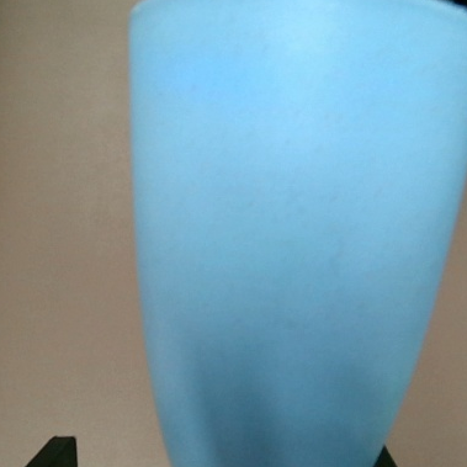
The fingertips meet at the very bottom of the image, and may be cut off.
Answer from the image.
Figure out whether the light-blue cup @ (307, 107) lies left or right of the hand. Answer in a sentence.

The side of the gripper that the light-blue cup @ (307, 107) is on is the right.

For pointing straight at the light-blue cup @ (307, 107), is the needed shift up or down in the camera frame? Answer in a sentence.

To point right at the light-blue cup @ (307, 107), the image-frame shift for the gripper is up.

